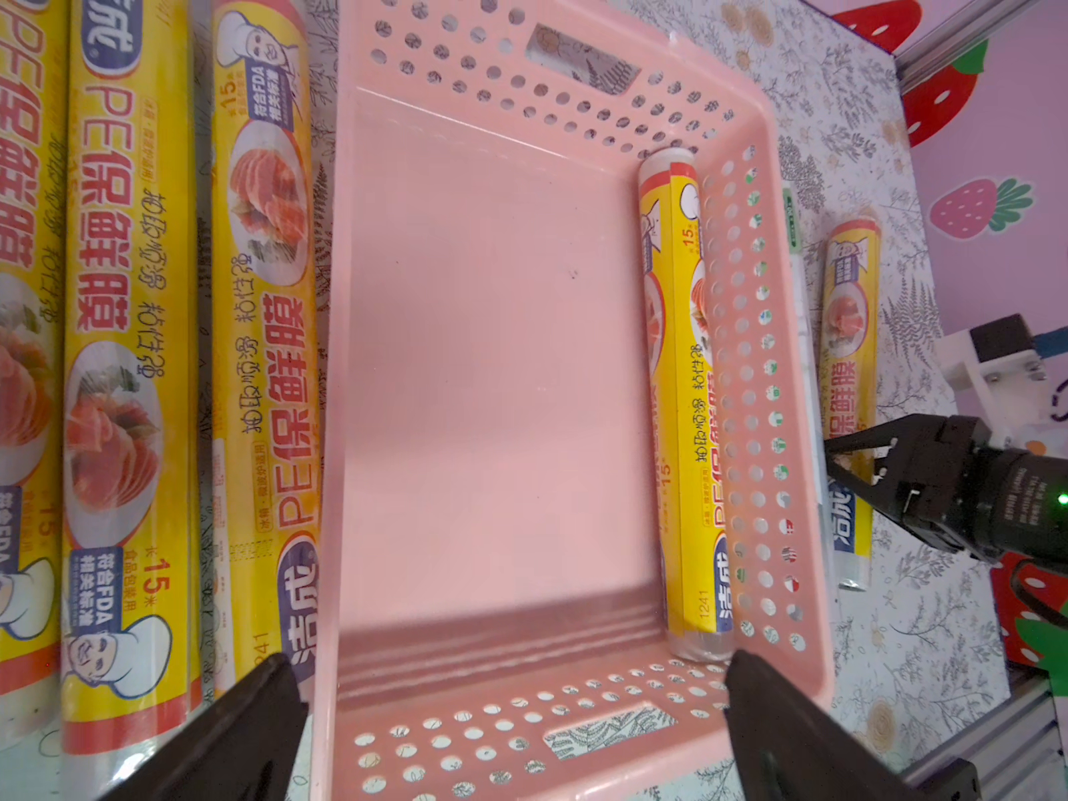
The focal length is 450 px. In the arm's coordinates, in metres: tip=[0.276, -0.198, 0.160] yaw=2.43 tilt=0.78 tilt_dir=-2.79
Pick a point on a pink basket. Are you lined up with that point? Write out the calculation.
Pink basket: at (515, 685)
Spot straight below the gripper: (396, 577)
Offset right in the image ≈ 0.063 m
Offset up in the image ≈ -0.055 m
Image right, in the arm's axes = (cos(yaw), sin(yaw)) = (cos(2.43), sin(2.43)) = (-0.757, 0.653)
Image up, in the arm's axes = (-sin(yaw), cos(yaw)) = (-0.653, -0.757)
Move = offset right * image right + offset up * image up = 0.063 * (-0.757, 0.653) + (-0.055) * (-0.653, -0.757) = (-0.012, 0.083) m
Target = tip + move = (0.276, -0.198) + (-0.012, 0.083) = (0.264, -0.115) m
Distance to move = sqrt((-0.012)^2 + 0.083^2) = 0.084 m
Lined up (within 0.02 m)? 0.084 >= 0.02, so no
